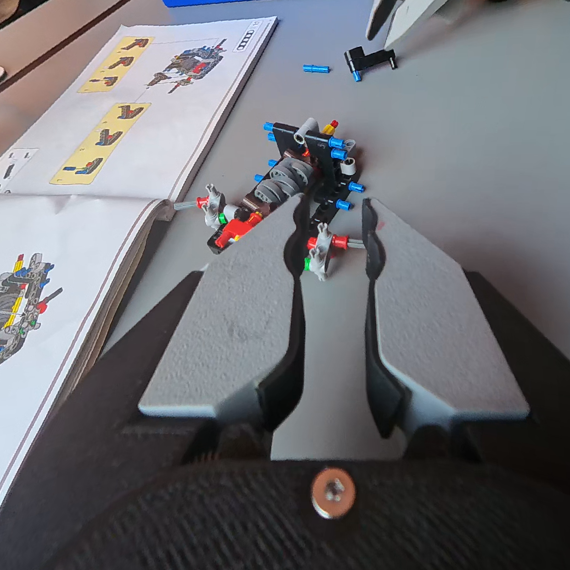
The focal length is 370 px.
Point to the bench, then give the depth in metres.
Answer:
[493, 175], 0.200 metres

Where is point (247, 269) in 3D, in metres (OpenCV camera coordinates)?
(-0.009, -0.005, 0.098)

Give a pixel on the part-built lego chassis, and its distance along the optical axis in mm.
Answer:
(302, 180), 210 mm

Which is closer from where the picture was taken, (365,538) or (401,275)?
(365,538)

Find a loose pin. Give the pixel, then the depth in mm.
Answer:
(316, 68), 296 mm

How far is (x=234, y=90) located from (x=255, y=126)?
0.165 feet

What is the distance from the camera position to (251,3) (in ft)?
1.318

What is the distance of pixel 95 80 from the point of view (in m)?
0.382

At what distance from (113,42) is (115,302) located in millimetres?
350

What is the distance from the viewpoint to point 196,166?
0.897ft

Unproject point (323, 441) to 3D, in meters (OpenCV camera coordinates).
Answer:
(0.018, 0.064, 0.165)

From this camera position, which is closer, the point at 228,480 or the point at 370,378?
the point at 228,480

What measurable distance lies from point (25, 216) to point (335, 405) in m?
0.241

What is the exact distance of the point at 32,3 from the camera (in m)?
1.603

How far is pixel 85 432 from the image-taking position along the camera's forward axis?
7.0 centimetres

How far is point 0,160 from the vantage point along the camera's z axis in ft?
1.114

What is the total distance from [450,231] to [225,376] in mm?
163

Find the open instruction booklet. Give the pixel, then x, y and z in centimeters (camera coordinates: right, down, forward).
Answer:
(121, 137), at (-13.1, -12.3, 31.1)

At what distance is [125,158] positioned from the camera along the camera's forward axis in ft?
0.967

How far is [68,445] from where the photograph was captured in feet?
0.224
